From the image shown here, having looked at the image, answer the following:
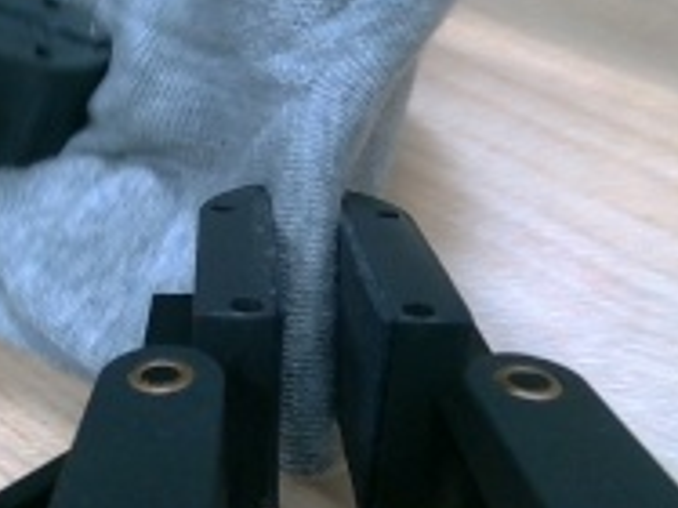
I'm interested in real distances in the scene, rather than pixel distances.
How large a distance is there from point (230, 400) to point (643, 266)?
0.247ft

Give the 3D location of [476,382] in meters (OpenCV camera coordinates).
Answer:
(0.011, 0.011, 0.069)

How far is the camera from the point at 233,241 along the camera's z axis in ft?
0.271

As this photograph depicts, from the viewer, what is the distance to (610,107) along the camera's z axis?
0.455 feet

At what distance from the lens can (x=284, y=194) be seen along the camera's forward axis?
0.091 meters

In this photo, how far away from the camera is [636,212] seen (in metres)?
0.128

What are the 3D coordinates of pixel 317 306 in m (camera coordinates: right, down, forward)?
(-0.003, 0.006, 0.090)

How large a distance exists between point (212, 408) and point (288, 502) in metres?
0.048

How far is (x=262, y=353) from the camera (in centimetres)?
7.2

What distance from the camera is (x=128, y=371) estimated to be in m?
0.066

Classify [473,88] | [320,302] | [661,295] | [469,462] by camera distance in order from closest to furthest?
1. [469,462]
2. [320,302]
3. [661,295]
4. [473,88]

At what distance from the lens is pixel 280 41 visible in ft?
0.307

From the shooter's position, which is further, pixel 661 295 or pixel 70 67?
pixel 661 295

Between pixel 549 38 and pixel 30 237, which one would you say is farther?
pixel 549 38

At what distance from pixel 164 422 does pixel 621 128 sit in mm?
103

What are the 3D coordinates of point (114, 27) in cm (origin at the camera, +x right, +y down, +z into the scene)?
(-3.2, -3.2, 10.7)

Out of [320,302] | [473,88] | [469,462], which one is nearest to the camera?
[469,462]

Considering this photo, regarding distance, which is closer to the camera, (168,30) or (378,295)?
(378,295)

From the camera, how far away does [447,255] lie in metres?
0.127

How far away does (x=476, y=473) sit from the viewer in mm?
66

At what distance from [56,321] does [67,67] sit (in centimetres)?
3.3

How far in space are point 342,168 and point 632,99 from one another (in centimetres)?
6.9
